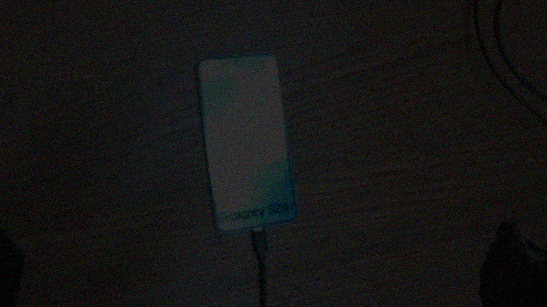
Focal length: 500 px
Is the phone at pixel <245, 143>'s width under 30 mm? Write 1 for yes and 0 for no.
0
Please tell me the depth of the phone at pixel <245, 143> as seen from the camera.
about 453 mm
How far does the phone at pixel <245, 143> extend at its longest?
about 159 mm
